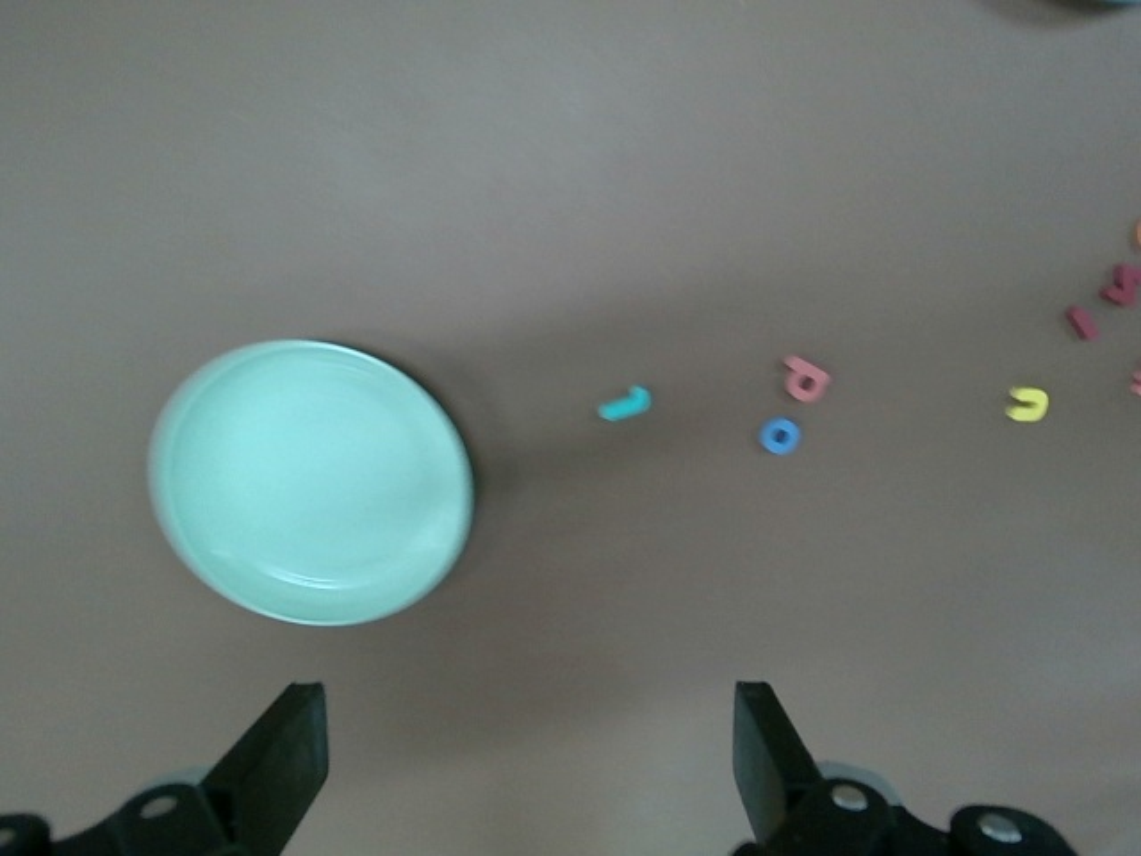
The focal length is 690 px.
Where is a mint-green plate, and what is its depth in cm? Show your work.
Location: (314, 491)
Endpoints: (150, 483), (471, 483)
Size in pixels = 471 - 150 = 321 px
Actual size ≈ 20.2 cm
Depth = focal length * actual size / size in pixels = 690 * 20.2 / 321 = 43.4 cm
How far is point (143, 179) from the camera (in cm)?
40.8
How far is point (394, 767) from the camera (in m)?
0.548
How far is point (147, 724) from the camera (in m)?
0.518
